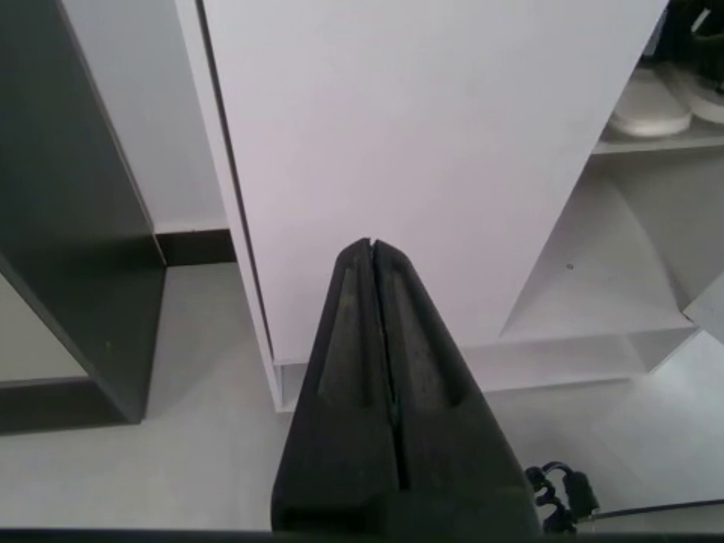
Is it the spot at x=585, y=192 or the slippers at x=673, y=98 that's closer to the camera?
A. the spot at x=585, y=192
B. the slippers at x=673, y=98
B.
